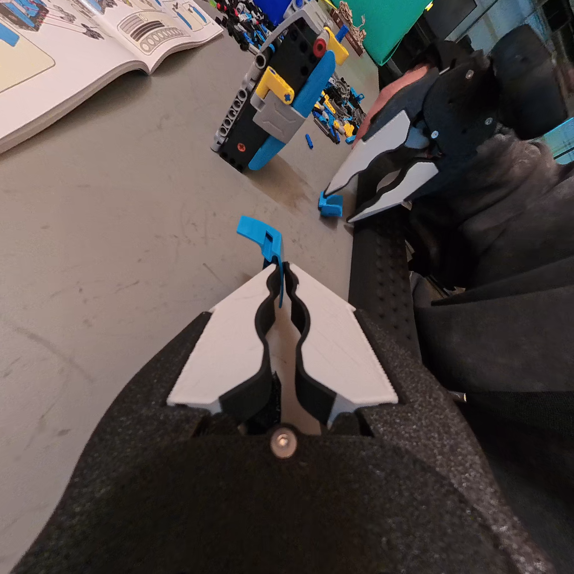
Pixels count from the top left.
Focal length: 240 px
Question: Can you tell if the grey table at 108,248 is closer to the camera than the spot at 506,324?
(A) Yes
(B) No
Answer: (A) Yes

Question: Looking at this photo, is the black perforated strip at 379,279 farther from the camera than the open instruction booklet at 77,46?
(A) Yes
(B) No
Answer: (A) Yes

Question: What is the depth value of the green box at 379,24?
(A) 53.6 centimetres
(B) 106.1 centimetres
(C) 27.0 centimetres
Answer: (B) 106.1 centimetres

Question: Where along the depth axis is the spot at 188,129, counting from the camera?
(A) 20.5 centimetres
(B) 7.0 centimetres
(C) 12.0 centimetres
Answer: (A) 20.5 centimetres

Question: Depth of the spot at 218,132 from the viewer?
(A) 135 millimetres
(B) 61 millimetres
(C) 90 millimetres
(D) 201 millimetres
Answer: (D) 201 millimetres

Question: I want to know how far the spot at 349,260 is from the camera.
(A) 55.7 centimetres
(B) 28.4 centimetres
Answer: (B) 28.4 centimetres

